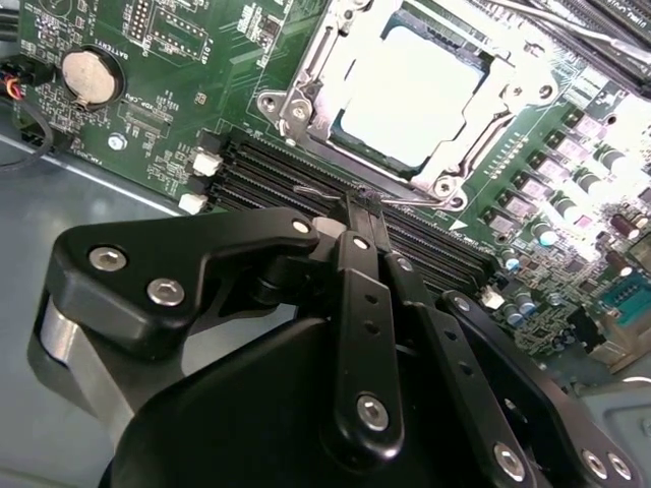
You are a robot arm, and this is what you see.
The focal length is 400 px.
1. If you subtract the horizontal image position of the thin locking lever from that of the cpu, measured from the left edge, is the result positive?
Yes.
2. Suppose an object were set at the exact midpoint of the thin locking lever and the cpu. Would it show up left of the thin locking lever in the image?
No.
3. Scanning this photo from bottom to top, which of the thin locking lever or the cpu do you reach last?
The cpu.
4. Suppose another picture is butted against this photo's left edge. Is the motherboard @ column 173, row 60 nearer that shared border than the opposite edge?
Yes.
